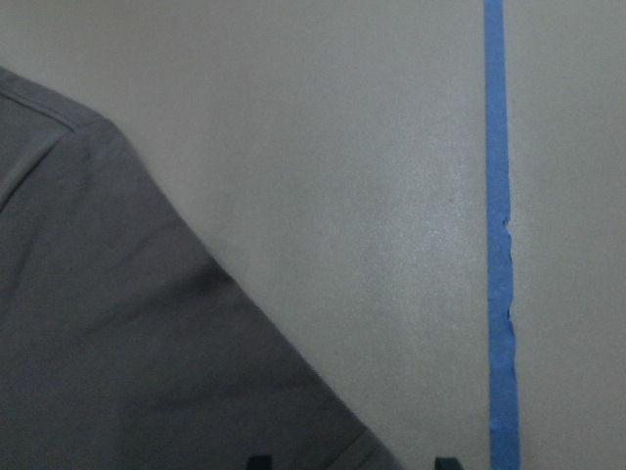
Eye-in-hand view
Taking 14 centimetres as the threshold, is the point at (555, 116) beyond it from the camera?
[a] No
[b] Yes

[b]

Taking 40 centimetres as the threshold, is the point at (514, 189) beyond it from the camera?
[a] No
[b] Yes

[a]

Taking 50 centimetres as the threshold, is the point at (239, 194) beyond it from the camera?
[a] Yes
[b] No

[b]

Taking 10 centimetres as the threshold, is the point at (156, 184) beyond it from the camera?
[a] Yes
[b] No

[a]

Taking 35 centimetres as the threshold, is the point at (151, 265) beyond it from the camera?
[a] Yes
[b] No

[b]

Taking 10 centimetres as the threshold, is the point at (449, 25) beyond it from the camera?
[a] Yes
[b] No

[a]

